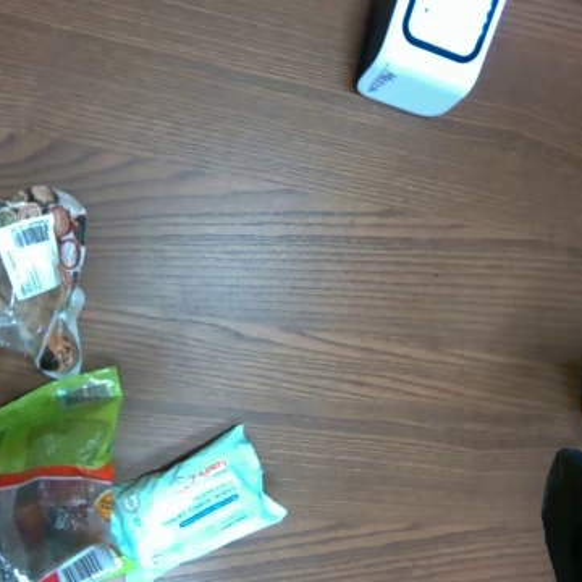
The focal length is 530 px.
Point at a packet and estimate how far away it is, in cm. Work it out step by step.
Location: (189, 508)
Edges: (119, 542), (261, 472)
Size in the image = sqrt((261 - 119)**2 + (542 - 472)**2) = 158 px
True size ~ 11.9 cm
Depth = focal length * true size / size in the image = 530 * 11.9 / 158 = 39.9 cm
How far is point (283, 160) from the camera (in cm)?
45.5
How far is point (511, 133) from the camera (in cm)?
51.7
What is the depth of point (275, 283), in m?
0.451
